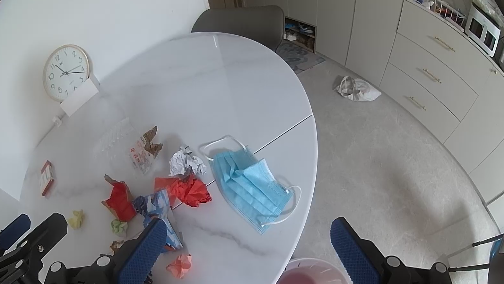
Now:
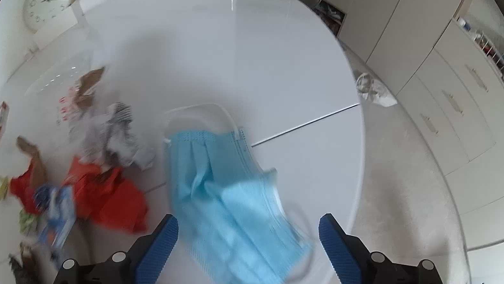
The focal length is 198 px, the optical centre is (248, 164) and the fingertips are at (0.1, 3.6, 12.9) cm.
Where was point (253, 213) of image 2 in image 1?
[259, 180]
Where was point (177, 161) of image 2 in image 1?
[220, 166]
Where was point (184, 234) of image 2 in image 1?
[230, 197]
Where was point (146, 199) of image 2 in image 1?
[208, 188]
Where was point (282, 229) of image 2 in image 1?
[276, 187]
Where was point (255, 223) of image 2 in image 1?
[261, 184]
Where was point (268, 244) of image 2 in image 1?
[270, 193]
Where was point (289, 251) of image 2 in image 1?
[282, 197]
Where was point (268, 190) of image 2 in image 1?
[264, 168]
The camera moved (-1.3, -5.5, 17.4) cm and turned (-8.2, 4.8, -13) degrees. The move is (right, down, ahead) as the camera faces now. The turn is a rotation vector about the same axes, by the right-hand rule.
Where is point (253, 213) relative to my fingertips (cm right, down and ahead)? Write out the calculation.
Match in image 1: (259, 180)
Lens distortion: small
With the camera's turn undone = (259, 180) rotated by (8.2, -4.8, 13) degrees = (242, 152)
Disparity in y = 152 - 213 = -61 px
Pixels from centre = 152 - 164 = -12 px
Depth = (focal length * move down - pixels from centre * move ahead) / disparity = (198 * (-5.5) - (-12) * 17.4) / (-61) = (-1089 - (-208.8)) / (-61) = -880.2 / (-61) = 14.4 cm
Right of the camera = (x - centre x) * depth / focal length = (253 - 248) * 14.4 / 198 = 0.4 cm
Down from the camera = (y - centre y) * depth / focal length = (213 - 164) * 14.4 / 198 = 3.6 cm
Offset = (right, down, depth) - fingertips = (0.4, 3.6, 14.4) - (0.1, 3.6, 12.9) = (0.3, 0.0, 1.5) cm
Between the fingers? maybe
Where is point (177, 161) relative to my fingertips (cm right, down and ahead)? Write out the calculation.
Match in image 1: (220, 166)
Lens distortion: small
With the camera's turn undone = (220, 166) rotated by (8.2, -4.8, 13) degrees = (206, 129)
Disparity in y = 129 - 161 = -32 px
Pixels from centre = 129 - 164 = -35 px
Depth = (focal length * move down - pixels from centre * move ahead) / disparity = (198 * (-5.5) - (-35) * 17.4) / (-32) = (-1089 - (-609)) / (-32) = -480 / (-32) = 15.0 cm
Right of the camera: about -5.6 cm
Down from the camera: about -0.2 cm
Offset = (right, down, depth) - fingertips = (-5.6, -0.2, 15.0) - (0.1, 3.6, 12.9) = (-5.7, -3.8, 2.1) cm
Between the fingers? no
